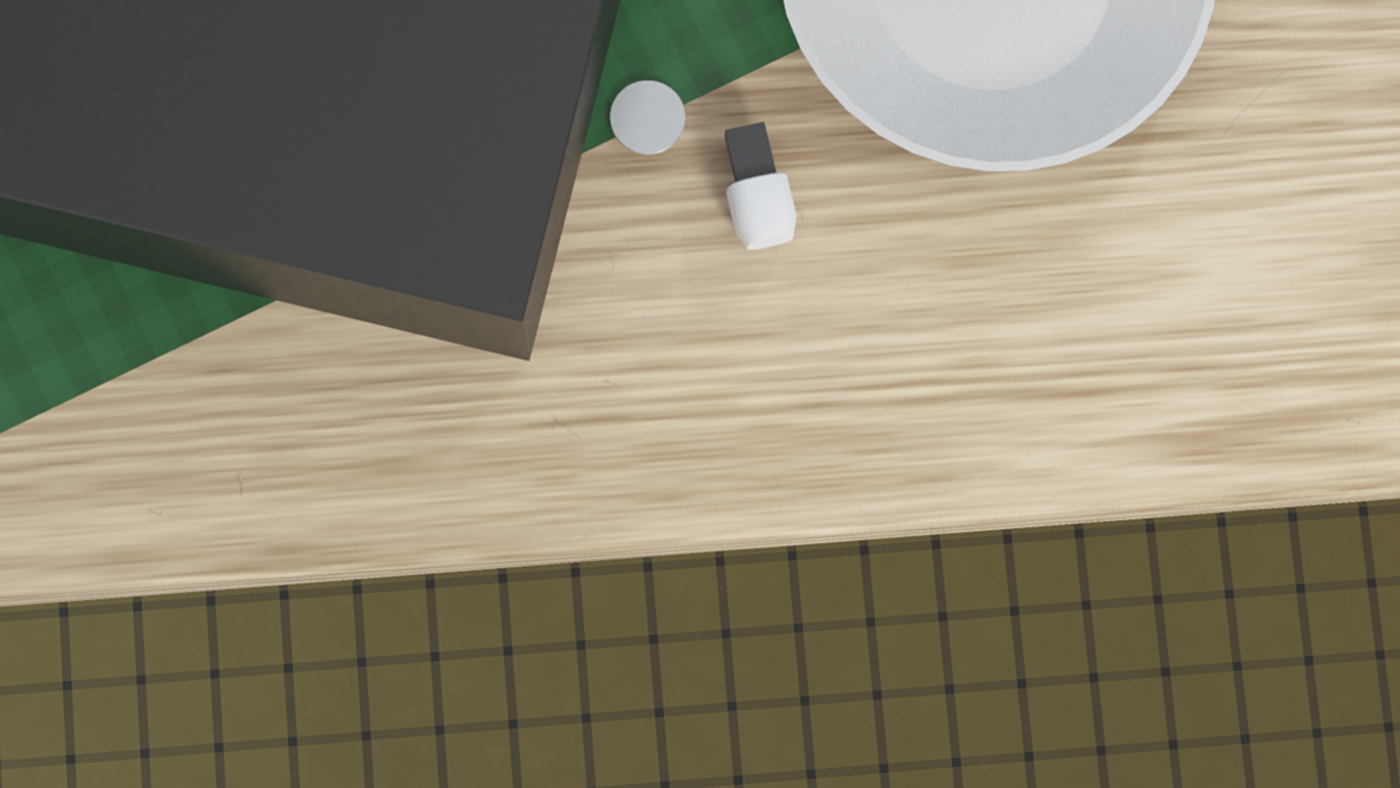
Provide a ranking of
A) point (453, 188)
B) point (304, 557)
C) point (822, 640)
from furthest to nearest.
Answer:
1. point (822, 640)
2. point (304, 557)
3. point (453, 188)

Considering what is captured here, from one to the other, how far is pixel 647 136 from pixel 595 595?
714 millimetres

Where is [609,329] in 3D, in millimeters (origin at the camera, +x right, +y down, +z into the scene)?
(-29, -21, 907)

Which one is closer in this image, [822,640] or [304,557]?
[304,557]

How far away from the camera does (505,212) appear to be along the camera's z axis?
0.838 meters

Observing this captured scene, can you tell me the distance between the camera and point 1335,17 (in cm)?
93.1

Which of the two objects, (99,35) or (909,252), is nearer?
(99,35)

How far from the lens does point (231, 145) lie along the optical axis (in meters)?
0.839

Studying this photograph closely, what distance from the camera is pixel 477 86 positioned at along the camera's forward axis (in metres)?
0.844

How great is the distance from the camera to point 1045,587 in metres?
1.609

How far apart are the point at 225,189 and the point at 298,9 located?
0.059m

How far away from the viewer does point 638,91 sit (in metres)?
0.917

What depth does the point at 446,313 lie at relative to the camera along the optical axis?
851 millimetres

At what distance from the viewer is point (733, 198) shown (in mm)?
899

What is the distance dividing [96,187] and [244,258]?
0.158 ft

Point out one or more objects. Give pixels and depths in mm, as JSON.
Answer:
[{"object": "plug", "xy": [758, 190], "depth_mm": 896}]

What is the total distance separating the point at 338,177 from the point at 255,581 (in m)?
0.144

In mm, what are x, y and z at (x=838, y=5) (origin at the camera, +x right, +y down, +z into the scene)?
(45, -126, 914)
